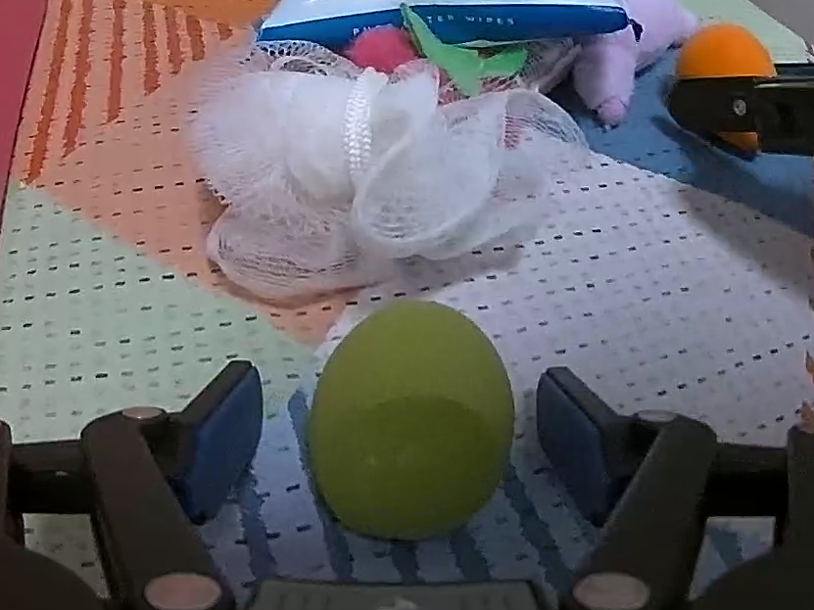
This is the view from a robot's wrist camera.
Operator: From the camera's view, which side of the green egg-shaped sponge located at 411,420 should I push, left or right, to slide it away from the orange sponge located at 728,55?
Robot: Right.
Operator: For an arm entering from the left edge of the camera's view, which of the orange sponge located at 728,55 or the green egg-shaped sponge located at 411,420 is first in line?
Robot: The green egg-shaped sponge.
Operator: Cutting a taut straight cable from the camera to each object, which object, the green egg-shaped sponge located at 411,420 or the orange sponge located at 728,55, gets the shorter cable?
Robot: The green egg-shaped sponge.
Operator: If a sensor reports each object's distance from the lens in meters, which reading would be lower, the green egg-shaped sponge located at 411,420 or the orange sponge located at 728,55?
Robot: The green egg-shaped sponge.
